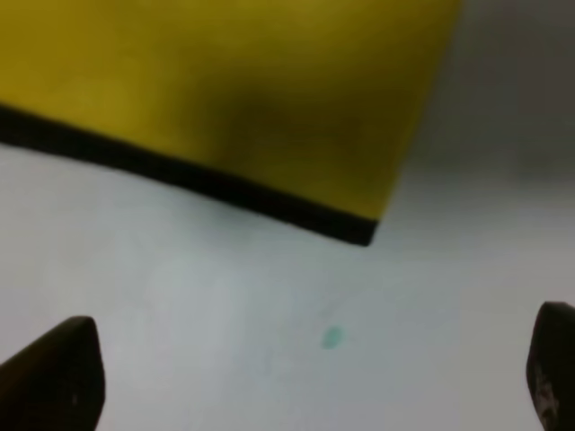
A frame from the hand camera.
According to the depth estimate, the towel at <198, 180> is 18.3 centimeters from the camera.
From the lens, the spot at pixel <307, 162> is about 18.1 centimeters away.
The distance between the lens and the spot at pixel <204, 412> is 19.9 centimeters.
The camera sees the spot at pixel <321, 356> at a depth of 19.4 centimeters.
